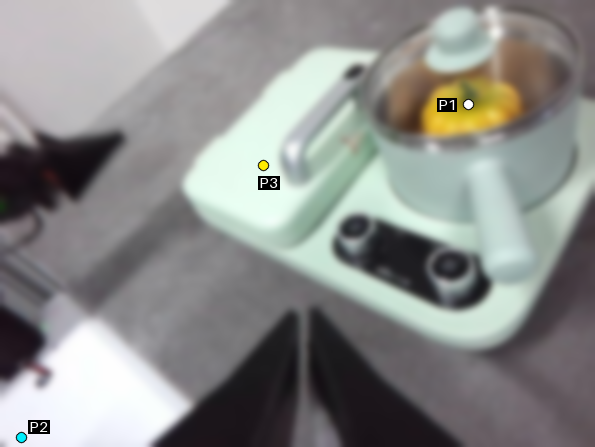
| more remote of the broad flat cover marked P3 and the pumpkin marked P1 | broad flat cover |
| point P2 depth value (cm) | 46.4 |
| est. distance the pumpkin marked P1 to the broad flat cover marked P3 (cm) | 19.2 |
